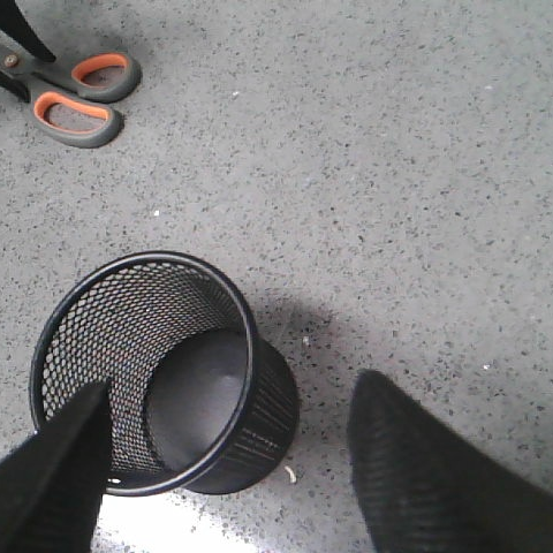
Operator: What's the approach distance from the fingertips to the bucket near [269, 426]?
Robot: 0.094 m
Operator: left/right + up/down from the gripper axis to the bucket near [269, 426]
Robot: Right 0.016 m / down 0.072 m
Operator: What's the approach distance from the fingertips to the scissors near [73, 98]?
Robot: 0.312 m
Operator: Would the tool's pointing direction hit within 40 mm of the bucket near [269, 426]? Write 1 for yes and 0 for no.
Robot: 0
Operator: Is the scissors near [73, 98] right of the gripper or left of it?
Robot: Left
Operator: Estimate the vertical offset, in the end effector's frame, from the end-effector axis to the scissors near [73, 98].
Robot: Up 0.041 m
